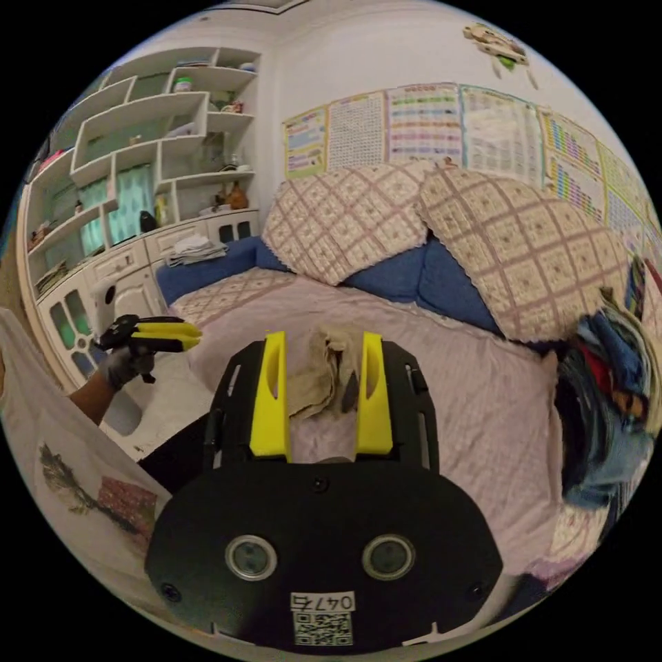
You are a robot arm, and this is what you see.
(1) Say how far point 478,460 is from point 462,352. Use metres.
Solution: around 0.345 metres
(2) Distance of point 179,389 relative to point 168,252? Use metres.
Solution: around 1.050 metres
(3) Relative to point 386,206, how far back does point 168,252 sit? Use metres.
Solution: around 0.354 metres
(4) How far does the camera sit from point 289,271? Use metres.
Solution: around 1.114 metres
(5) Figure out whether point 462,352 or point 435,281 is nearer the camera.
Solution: point 462,352
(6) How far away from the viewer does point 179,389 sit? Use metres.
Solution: around 1.173 metres
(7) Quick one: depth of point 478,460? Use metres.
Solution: around 0.270 metres
